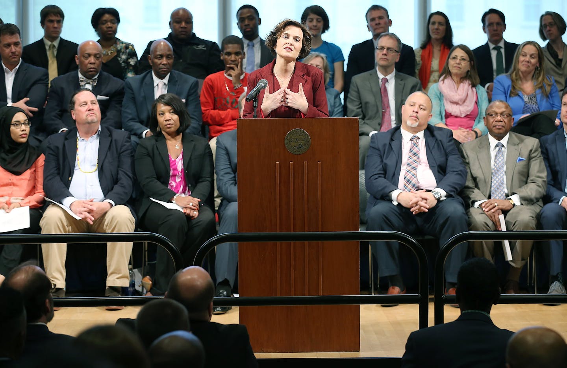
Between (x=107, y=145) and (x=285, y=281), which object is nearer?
(x=285, y=281)

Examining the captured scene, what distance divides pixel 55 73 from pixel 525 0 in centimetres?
535

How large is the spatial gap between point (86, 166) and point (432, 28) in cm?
392

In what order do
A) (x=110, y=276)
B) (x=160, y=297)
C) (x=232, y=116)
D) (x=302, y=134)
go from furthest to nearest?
(x=232, y=116) > (x=110, y=276) > (x=302, y=134) > (x=160, y=297)

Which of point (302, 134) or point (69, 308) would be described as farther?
point (69, 308)

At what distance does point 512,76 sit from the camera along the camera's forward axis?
38.7 feet

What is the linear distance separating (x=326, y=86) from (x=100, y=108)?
1.87 m

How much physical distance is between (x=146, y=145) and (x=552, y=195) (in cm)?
295

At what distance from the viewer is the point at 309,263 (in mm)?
6676

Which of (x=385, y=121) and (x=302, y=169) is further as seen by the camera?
(x=385, y=121)

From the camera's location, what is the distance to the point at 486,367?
423 cm

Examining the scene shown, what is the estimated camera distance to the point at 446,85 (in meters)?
11.8

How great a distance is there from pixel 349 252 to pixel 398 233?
655 mm

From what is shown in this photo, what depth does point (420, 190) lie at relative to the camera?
9.90 metres

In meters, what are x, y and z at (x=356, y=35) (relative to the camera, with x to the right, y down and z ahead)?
(0.78, -1.59, 15.44)

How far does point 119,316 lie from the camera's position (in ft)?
30.1

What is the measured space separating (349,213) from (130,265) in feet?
12.8

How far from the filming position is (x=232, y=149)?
10.4 meters

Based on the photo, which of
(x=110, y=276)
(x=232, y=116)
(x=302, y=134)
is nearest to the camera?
(x=302, y=134)

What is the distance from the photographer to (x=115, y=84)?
11711 millimetres

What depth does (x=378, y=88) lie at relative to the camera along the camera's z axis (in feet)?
38.8

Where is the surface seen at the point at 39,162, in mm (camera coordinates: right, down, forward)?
(-1760, -154, 10445)

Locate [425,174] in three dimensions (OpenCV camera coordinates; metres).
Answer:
(0.99, -0.07, 10.09)
